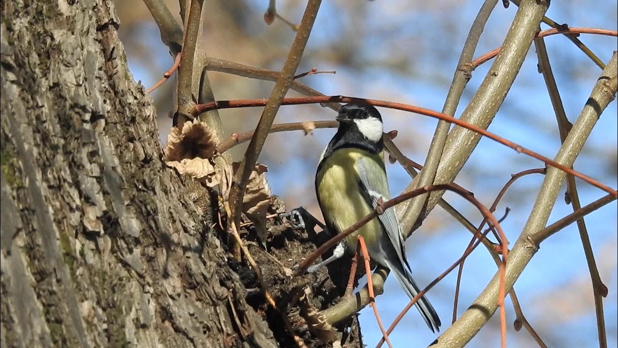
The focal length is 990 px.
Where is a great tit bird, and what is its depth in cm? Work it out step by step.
Location: (361, 195)
Edges: (337, 115), (432, 330)
Apparent size = sqrt((432 - 337)^2 + (330 - 115)^2) = 235 px
Physical size: about 12.8 cm
Distance from the camera = focal length * physical size / apparent size = 990 * 12.8 / 235 = 53.9 cm
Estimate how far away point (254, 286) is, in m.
0.37
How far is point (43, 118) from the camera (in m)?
0.32
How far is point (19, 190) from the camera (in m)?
0.31
